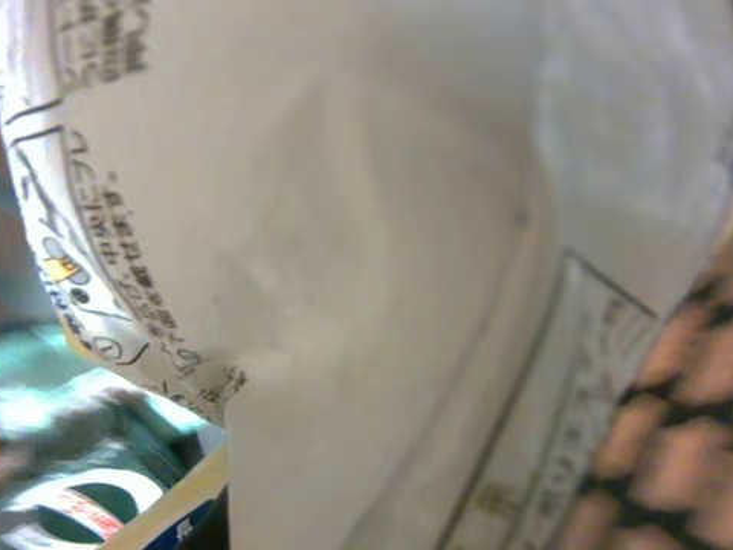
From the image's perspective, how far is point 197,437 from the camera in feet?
0.691

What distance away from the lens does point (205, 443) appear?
212mm

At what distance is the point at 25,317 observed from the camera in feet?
0.645

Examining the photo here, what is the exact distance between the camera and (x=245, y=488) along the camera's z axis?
0.218ft

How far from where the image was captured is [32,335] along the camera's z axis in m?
0.199

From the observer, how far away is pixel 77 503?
0.602 ft

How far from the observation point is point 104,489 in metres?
0.184
